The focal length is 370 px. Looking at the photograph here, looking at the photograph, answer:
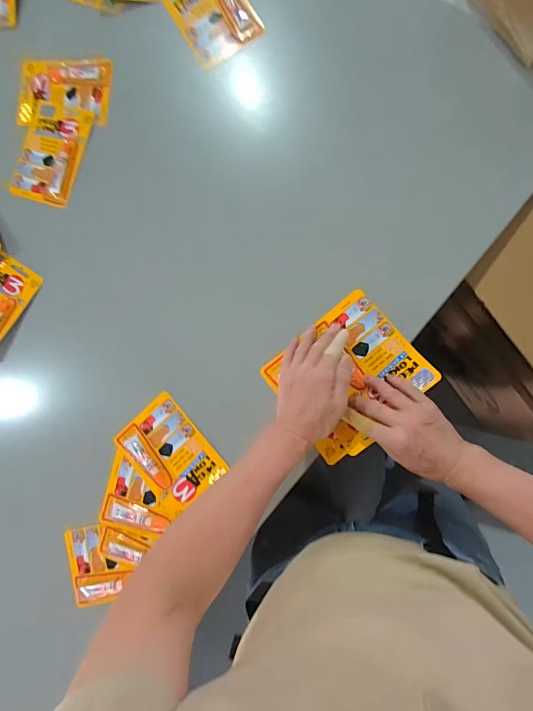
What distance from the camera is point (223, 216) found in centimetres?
71.9

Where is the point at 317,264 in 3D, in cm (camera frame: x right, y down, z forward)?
(10.4, -18.8, 75.0)

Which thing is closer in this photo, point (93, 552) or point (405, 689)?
point (405, 689)

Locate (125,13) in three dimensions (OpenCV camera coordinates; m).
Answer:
(-0.227, -0.552, 0.590)

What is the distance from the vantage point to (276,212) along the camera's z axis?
28.52 inches

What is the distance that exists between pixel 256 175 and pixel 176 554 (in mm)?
637

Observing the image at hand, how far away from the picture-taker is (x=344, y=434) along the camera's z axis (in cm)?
48.2

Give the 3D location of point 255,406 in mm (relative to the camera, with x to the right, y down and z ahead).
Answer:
(-24, 115, 823)

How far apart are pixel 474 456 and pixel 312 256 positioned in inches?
18.83

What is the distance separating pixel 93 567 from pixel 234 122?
756 millimetres

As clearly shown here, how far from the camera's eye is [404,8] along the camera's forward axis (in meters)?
0.539

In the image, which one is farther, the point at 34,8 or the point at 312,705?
the point at 34,8

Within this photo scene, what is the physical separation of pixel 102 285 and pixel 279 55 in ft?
1.591

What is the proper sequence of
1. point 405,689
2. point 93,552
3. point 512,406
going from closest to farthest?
point 405,689 → point 93,552 → point 512,406

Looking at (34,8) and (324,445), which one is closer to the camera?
(324,445)

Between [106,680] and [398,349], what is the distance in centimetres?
44.1

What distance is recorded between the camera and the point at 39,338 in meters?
0.631

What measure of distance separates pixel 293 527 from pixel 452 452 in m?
0.857

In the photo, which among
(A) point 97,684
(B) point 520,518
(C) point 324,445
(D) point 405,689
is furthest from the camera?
(C) point 324,445

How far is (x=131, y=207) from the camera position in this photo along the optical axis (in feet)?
2.133

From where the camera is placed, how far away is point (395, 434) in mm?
432

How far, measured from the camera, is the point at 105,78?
0.580 m

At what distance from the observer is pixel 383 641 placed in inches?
9.79
